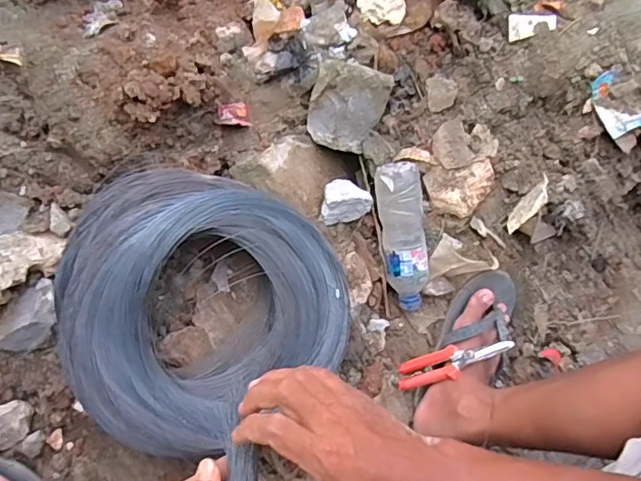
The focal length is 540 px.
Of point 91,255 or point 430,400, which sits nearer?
point 91,255

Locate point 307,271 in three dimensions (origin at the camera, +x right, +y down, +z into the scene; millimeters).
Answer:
(-17, 39, 714)

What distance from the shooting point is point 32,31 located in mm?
795

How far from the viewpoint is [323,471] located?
408 mm

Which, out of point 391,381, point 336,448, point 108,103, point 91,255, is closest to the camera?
point 336,448

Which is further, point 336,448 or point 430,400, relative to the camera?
point 430,400

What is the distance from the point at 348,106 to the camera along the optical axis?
0.777 meters

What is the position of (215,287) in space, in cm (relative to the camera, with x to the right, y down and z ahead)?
(-15.8, 6.8, 82.3)

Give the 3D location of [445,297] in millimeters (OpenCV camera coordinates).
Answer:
(195, 86, 861)

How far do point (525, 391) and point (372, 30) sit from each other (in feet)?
1.916

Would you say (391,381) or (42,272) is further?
(391,381)

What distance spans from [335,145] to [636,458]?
1.730ft

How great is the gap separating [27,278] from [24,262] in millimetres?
33

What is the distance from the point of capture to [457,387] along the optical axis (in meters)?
0.776

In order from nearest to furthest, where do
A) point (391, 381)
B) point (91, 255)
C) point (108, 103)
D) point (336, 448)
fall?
point (336, 448)
point (91, 255)
point (108, 103)
point (391, 381)

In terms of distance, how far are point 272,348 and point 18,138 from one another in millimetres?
499

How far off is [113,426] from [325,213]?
40.0 cm

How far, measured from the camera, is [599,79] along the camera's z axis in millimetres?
738

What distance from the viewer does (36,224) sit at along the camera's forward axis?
0.782 m

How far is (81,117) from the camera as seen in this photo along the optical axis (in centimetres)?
76.0

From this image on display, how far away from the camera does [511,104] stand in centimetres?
79.8

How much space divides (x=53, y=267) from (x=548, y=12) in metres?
0.790

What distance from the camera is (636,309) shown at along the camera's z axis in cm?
94.6
